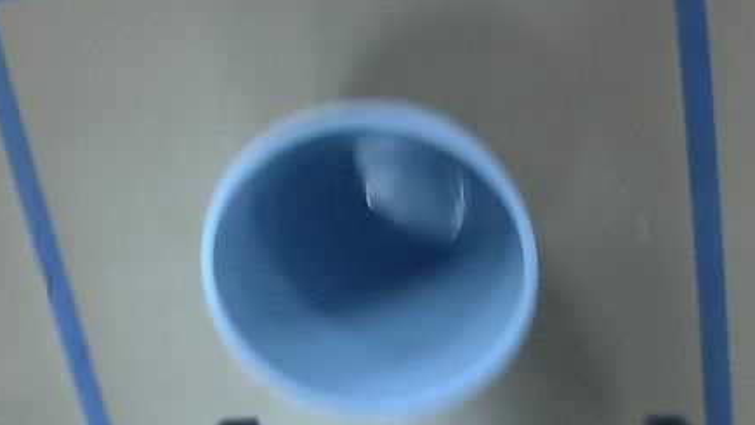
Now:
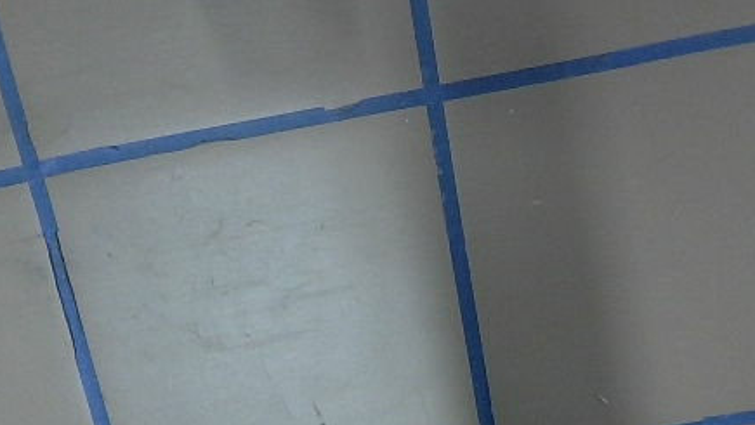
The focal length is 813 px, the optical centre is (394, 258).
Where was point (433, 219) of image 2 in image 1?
out of view
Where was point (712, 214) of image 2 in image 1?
out of view
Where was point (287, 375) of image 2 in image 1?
out of view
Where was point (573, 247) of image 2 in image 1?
out of view
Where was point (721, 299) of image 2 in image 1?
out of view
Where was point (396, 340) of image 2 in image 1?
out of view
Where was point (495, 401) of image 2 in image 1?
out of view
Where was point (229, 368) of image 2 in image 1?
out of view
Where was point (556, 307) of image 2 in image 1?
out of view
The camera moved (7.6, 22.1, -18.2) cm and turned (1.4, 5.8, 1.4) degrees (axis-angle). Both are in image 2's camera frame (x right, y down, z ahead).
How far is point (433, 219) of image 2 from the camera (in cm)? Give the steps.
In image 1: out of view, so can't triangulate
Depth by eye ≈ 48.9 cm
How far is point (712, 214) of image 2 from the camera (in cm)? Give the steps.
In image 1: out of view, so can't triangulate
Depth by eye ≈ 49.2 cm
